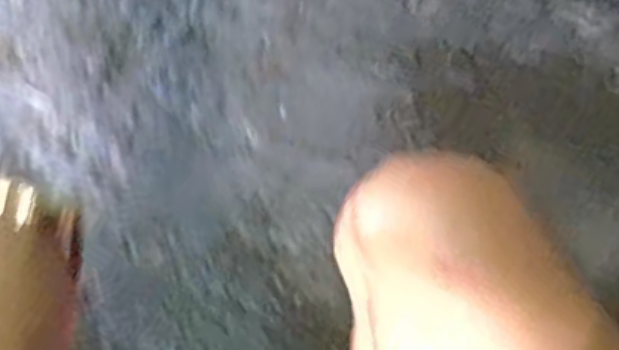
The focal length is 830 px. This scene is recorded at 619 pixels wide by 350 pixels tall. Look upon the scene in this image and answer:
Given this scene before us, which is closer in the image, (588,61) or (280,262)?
(280,262)

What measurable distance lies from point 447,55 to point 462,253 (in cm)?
74.5

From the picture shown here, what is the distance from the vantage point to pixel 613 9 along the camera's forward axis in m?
1.21

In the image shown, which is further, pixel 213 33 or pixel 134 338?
pixel 213 33

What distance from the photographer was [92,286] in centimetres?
95.1

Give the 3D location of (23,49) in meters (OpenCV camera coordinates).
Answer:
(-0.406, -0.177, 1.163)

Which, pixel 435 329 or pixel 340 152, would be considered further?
pixel 340 152

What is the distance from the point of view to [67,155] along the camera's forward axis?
1051 millimetres

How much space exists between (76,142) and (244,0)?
0.34 m

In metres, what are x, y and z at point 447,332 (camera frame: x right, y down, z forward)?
(0.074, 0.084, 0.452)

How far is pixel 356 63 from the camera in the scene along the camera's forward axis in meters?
1.14

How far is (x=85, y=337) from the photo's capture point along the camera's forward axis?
2.957 feet

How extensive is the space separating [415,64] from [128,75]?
0.40 m

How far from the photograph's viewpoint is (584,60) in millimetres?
1176

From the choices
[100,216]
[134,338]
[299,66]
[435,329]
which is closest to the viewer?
[435,329]

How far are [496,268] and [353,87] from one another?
69.4cm

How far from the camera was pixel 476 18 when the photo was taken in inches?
47.78

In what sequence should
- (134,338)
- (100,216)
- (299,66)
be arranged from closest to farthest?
(134,338) < (100,216) < (299,66)

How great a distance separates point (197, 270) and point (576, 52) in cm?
62.5

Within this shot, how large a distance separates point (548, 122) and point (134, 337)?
605mm

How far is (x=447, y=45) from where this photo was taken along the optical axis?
3.838ft

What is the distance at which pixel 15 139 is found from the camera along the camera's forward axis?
1.06 meters

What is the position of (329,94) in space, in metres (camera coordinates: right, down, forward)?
(0.027, -0.108, 1.117)
